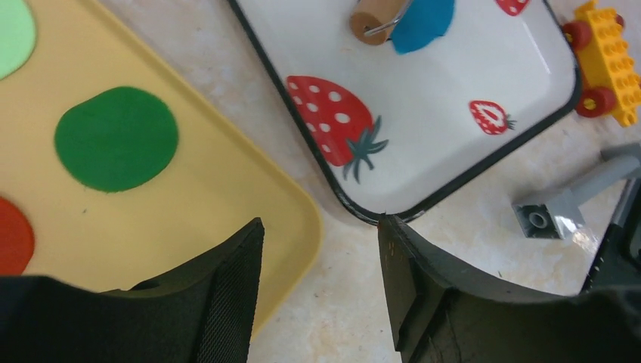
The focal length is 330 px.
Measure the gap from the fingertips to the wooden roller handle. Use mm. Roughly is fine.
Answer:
147 mm
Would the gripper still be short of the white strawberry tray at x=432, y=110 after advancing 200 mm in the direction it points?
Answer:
no
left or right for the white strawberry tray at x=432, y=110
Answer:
right
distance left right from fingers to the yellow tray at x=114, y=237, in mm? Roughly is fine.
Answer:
123 mm to the left
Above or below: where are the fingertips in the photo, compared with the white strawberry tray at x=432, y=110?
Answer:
below
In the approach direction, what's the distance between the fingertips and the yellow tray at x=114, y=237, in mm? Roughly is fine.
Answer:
15 mm
